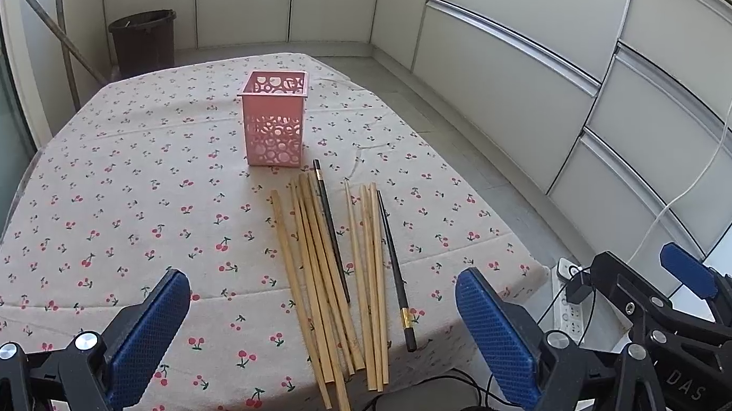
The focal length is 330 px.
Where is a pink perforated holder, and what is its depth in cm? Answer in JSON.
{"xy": [273, 95], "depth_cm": 34.2}
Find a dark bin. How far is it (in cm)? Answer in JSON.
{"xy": [144, 38], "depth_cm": 89.5}
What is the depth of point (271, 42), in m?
1.352
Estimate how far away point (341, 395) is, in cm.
20.6
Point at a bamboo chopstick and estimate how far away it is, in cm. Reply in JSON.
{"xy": [276, 200], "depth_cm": 36.2}
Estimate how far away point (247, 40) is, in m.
1.311
